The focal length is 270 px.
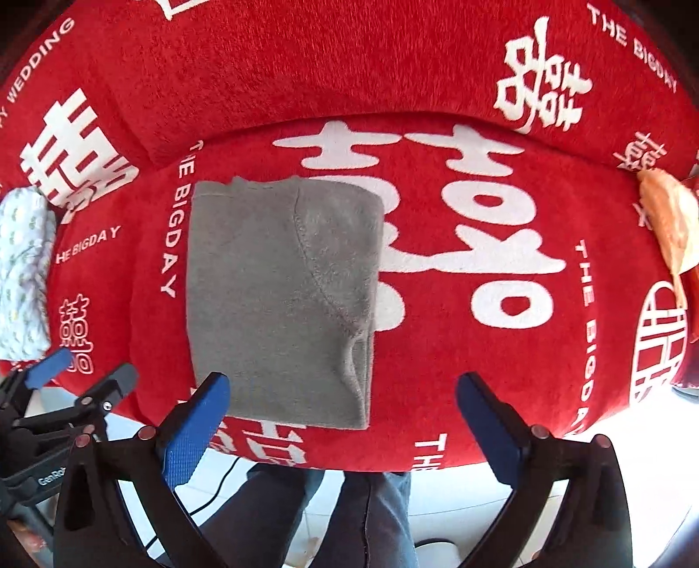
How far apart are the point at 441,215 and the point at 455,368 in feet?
0.596

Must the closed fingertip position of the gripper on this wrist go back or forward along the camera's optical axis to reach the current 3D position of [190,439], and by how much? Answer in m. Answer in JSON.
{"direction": "back", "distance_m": 0.052}

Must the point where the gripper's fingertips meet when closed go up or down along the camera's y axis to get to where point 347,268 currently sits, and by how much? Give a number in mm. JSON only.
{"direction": "up", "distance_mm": 65}

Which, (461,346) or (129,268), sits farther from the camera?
(129,268)

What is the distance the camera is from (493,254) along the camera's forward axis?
286 mm

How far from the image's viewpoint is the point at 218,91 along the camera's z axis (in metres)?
0.248

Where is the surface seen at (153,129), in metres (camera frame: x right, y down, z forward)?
(-0.316, -0.281, 0.294)

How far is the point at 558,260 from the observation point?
0.277 m

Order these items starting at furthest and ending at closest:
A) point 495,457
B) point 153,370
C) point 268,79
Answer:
point 153,370 → point 268,79 → point 495,457

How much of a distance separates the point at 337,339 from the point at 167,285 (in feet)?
0.898

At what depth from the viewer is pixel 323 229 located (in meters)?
0.261

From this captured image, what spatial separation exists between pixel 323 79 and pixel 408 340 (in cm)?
33.0

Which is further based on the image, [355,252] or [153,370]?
[153,370]

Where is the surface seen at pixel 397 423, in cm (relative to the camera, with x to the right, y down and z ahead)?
(6.3, 14.7, 28.6)

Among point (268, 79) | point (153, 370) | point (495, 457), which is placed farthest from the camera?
point (153, 370)

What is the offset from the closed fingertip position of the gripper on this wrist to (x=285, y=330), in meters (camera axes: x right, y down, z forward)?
(-0.059, -0.005, 0.132)

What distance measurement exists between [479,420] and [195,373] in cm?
30.2

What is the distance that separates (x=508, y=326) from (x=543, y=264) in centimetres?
10.2

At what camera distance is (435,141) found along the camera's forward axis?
0.321 m

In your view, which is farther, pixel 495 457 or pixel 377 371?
pixel 377 371

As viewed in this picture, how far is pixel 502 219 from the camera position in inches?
11.49

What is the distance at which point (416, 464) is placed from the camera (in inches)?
11.84

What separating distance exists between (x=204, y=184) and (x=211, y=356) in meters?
0.224

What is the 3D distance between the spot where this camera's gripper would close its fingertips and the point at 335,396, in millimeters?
142

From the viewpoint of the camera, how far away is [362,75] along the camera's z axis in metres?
0.240

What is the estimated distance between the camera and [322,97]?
0.282 metres

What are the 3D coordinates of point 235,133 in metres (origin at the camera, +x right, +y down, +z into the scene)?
(-0.179, -0.272, 0.356)
